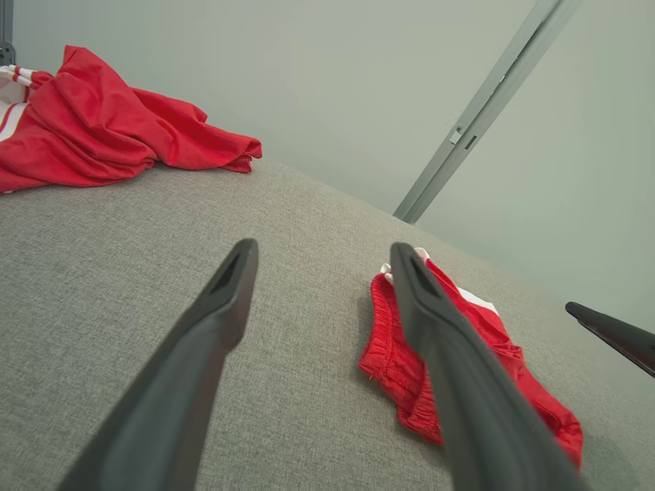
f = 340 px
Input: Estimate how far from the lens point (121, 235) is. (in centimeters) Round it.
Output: 23 centimeters
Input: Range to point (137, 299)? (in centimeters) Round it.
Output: 20 centimeters
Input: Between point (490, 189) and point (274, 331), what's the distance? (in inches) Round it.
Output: 28 inches
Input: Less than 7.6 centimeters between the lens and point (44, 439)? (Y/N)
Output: N
